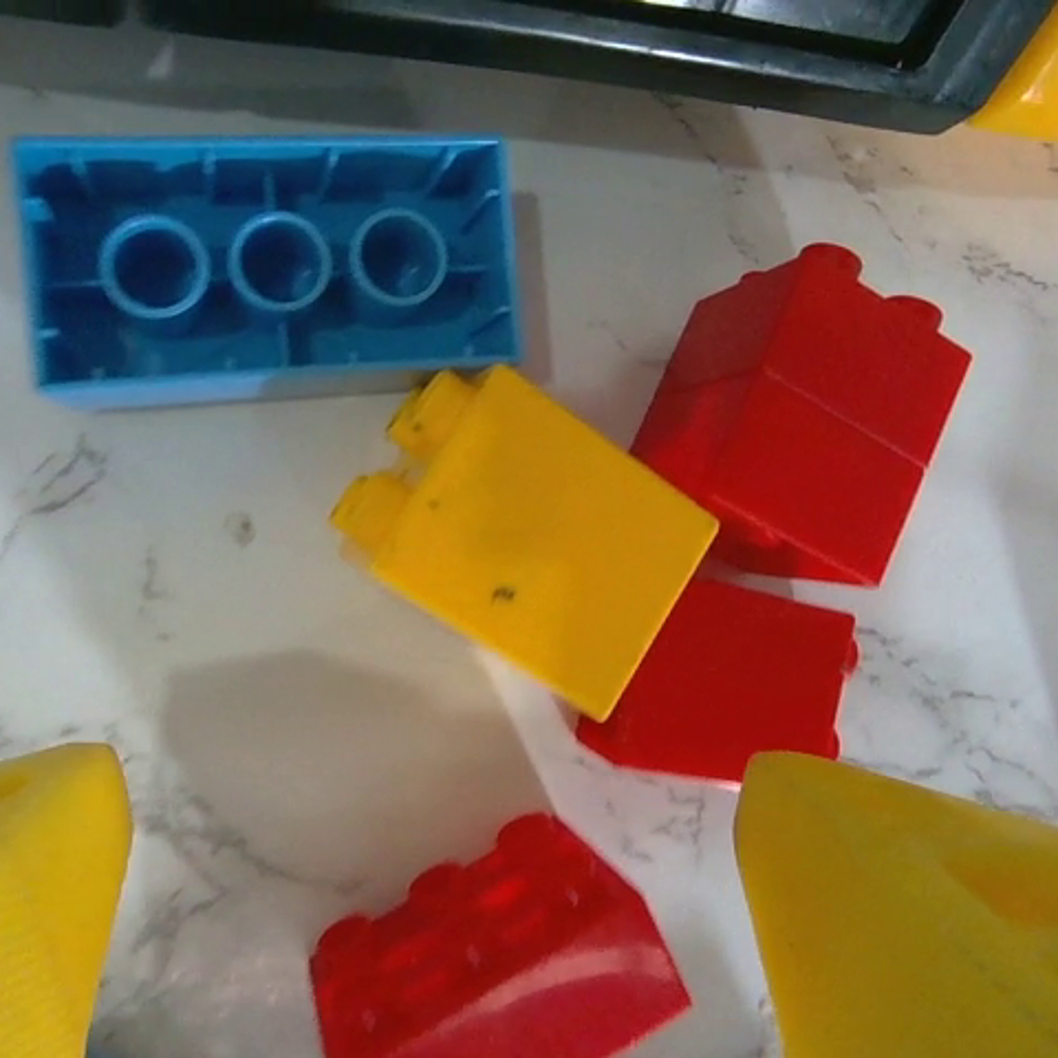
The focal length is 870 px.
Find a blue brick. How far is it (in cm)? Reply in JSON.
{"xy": [203, 270], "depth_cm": 11.0}
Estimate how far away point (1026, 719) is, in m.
0.168
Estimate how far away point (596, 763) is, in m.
0.148
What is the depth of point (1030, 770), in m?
0.169
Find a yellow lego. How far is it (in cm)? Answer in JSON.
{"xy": [519, 527], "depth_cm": 11.1}
